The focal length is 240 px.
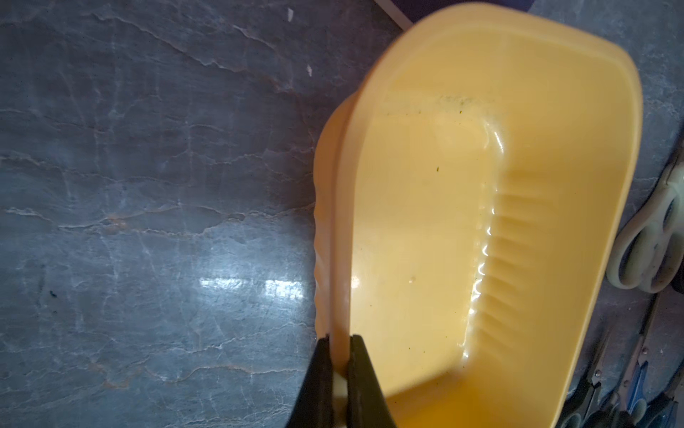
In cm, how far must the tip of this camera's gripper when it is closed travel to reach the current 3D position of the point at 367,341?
7.8

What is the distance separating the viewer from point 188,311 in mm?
157

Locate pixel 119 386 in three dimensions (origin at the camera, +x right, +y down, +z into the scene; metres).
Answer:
(-0.144, 0.107, 0.156)

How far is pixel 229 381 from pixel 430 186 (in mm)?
191

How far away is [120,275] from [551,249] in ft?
0.875

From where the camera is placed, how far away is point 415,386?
7.56 inches

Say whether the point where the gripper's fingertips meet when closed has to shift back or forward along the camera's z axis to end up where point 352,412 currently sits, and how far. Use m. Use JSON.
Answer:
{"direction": "back", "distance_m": 0.033}

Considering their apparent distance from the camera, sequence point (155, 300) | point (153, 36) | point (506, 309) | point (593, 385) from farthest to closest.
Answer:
point (593, 385), point (506, 309), point (155, 300), point (153, 36)

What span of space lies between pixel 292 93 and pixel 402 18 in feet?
0.261

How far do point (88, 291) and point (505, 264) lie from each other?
27.4 centimetres

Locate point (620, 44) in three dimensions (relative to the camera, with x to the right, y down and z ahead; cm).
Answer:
(22.4, -12.5, 19.0)

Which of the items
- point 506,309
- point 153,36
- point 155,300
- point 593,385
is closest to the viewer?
point 153,36

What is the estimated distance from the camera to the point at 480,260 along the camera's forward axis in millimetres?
188

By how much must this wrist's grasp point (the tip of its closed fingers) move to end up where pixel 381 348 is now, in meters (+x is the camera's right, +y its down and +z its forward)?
(0.029, 0.040, 0.075)

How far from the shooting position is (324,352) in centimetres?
8.3

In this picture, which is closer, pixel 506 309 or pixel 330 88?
pixel 330 88

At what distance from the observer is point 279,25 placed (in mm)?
138

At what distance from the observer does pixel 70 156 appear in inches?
5.07

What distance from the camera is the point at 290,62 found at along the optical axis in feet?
0.469

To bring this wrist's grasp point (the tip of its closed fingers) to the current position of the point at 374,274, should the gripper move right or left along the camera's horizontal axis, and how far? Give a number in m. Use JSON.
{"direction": "right", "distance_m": 0.023}

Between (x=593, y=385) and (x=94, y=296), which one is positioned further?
(x=593, y=385)

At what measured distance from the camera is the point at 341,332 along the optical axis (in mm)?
75

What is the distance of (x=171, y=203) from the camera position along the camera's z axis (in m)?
0.143

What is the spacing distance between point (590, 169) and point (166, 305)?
0.859ft

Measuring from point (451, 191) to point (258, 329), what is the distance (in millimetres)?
162

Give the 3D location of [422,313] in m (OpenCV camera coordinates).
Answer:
(0.062, 0.071, 0.180)

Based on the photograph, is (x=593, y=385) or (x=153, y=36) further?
(x=593, y=385)
